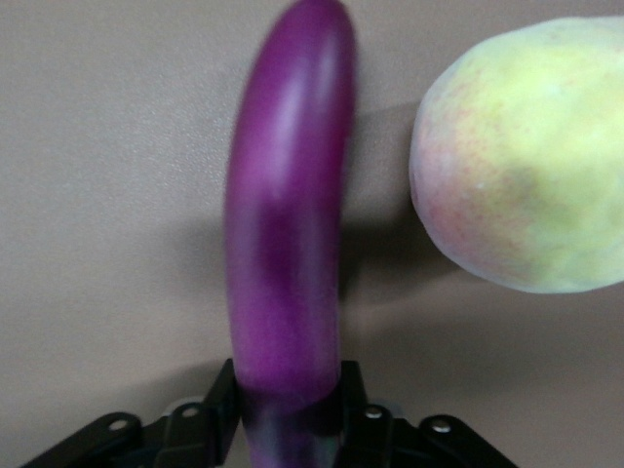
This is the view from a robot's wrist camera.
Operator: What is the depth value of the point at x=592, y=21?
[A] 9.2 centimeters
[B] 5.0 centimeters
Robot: [A] 9.2 centimeters
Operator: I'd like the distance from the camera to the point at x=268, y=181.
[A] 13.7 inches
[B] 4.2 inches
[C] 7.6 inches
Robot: [B] 4.2 inches
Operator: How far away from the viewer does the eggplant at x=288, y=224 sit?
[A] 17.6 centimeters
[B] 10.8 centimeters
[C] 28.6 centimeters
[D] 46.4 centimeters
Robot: [B] 10.8 centimeters
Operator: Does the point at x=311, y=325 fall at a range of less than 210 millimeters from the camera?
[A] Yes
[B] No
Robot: [A] Yes
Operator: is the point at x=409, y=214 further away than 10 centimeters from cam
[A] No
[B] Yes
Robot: [B] Yes
